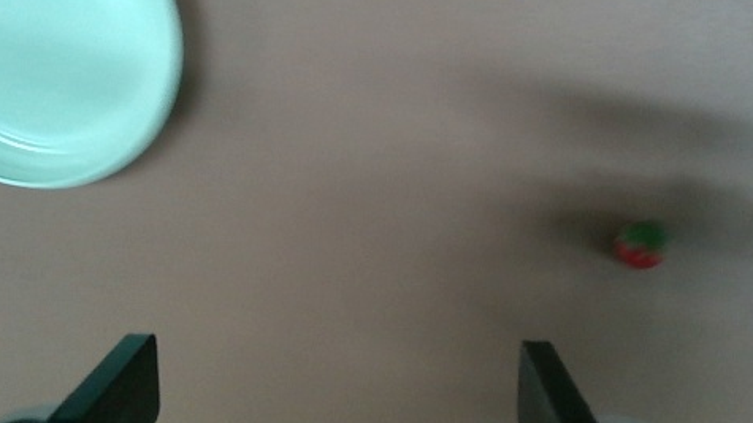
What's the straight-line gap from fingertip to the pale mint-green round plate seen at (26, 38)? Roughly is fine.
0.33 m.
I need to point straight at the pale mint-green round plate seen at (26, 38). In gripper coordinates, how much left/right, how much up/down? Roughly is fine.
Left: 0.21 m; up: 0.11 m.
